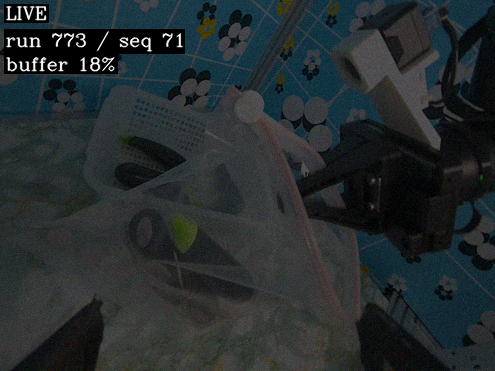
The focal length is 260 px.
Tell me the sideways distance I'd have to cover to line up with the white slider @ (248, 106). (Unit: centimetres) right 1.3
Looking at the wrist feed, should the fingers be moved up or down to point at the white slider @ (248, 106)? up
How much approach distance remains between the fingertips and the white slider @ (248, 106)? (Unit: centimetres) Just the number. 8.8
